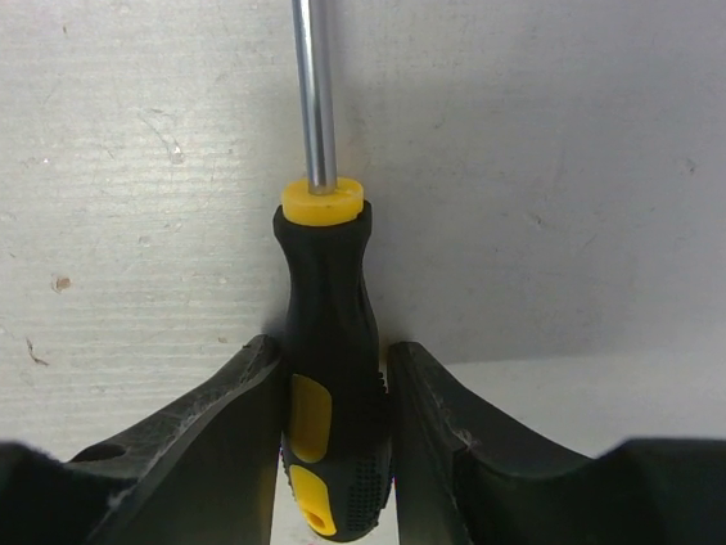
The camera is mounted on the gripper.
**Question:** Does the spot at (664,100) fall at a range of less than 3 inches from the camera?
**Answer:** No.

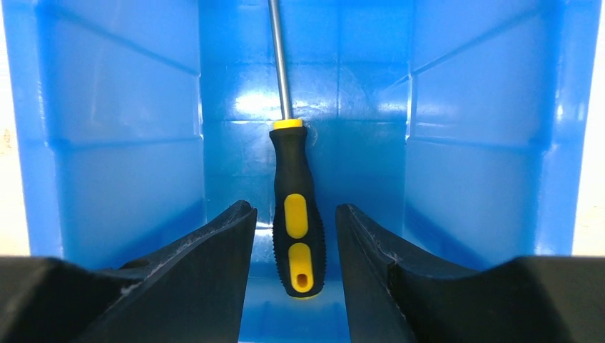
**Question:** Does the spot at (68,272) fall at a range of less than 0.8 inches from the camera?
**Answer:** No.

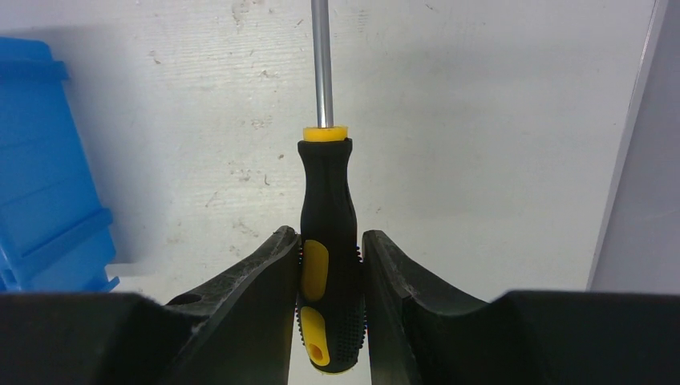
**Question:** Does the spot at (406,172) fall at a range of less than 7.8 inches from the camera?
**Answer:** No.

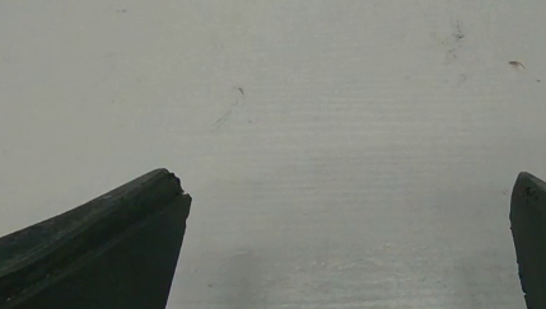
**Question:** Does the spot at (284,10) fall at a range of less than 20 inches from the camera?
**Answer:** Yes.

